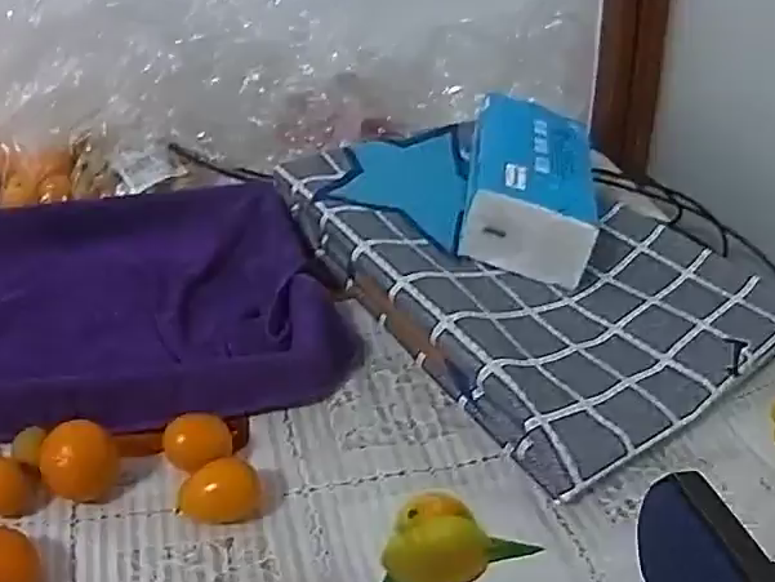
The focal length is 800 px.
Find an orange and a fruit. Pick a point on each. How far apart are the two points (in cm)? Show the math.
Orange: at (78, 460), depth: about 38.0 cm
Fruit: at (221, 494), depth: about 37.4 cm
Difference across the image: about 7.5 cm
Depth difference = 38.0 - 37.4 = 0.6 cm
Total distance = sqrt(difference across the image^2 + depth difference^2) = sqrt(7.5^2 + 0.6^2) = 7.5 cm
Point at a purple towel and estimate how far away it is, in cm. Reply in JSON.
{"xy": [148, 307], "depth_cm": 52.5}
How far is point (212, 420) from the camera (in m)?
0.41
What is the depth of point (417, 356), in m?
0.48
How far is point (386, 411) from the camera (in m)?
0.45
